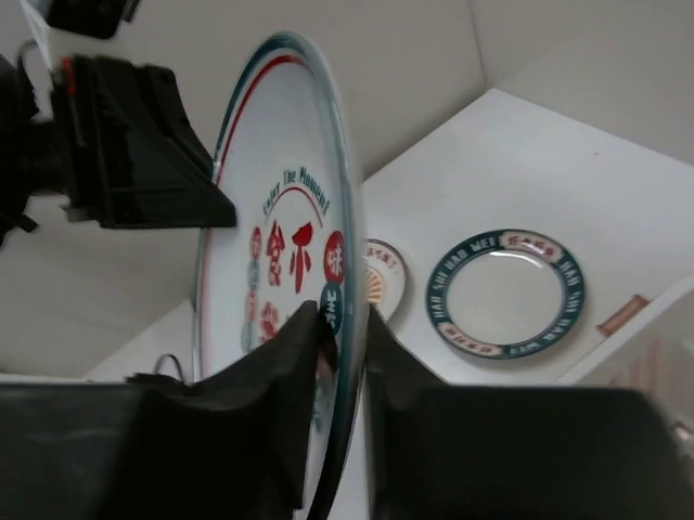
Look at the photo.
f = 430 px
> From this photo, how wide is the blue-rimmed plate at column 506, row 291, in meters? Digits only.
0.197
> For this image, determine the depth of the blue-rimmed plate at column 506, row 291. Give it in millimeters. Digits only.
562
